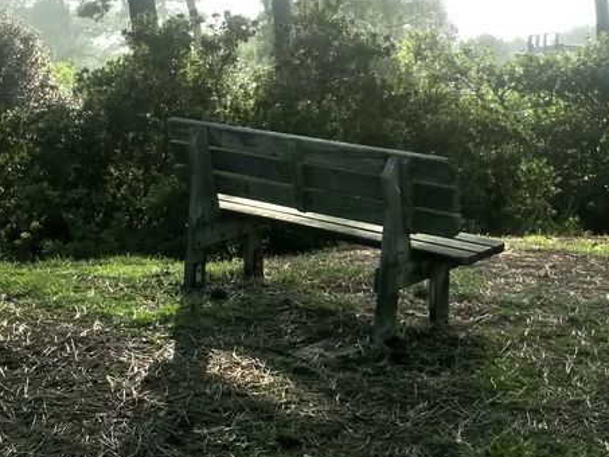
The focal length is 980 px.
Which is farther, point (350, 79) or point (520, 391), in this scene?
point (350, 79)

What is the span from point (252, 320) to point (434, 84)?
6.00 meters

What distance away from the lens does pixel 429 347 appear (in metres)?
4.78

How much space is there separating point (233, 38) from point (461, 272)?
4895 millimetres

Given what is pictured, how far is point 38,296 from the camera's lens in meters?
5.76

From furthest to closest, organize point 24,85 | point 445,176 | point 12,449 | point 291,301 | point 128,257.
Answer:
1. point 24,85
2. point 128,257
3. point 291,301
4. point 445,176
5. point 12,449

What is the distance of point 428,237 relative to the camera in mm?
5010

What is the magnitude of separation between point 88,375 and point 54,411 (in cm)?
38

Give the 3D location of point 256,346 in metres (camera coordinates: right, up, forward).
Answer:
(-0.23, -0.57, 4.88)

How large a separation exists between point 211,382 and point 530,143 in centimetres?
924

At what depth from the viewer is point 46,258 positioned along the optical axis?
27.0 feet

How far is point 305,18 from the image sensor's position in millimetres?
10159

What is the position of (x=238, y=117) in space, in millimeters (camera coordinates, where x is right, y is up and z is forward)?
(-646, 1115, 9853)

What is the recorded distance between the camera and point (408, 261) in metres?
4.73

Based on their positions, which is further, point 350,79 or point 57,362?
point 350,79

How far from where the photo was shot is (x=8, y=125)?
957cm

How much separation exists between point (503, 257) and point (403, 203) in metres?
2.68

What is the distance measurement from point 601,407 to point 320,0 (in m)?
7.16

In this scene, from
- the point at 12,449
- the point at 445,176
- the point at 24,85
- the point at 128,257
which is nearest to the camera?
the point at 12,449

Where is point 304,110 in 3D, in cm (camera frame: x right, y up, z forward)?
(1, 119, 988)

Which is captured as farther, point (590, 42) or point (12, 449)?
point (590, 42)

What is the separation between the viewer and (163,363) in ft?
15.1

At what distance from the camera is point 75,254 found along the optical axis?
876cm
